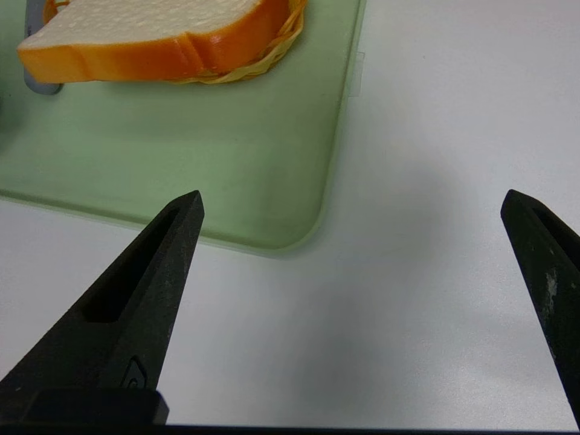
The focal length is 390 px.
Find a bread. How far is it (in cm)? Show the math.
Location: (111, 40)
Endpoints: (23, 41), (270, 41)
Span in the image = 270 - 23 = 247 px
Real span ≈ 13.4 cm
Depth = focal length * real span / span in the image = 390 * 13.4 / 247 = 21.2 cm
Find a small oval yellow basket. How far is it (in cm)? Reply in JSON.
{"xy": [280, 44], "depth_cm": 22.2}
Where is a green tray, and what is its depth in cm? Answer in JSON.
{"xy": [106, 147], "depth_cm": 29.4}
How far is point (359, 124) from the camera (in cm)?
24.9
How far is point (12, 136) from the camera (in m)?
0.318
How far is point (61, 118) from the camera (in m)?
0.308
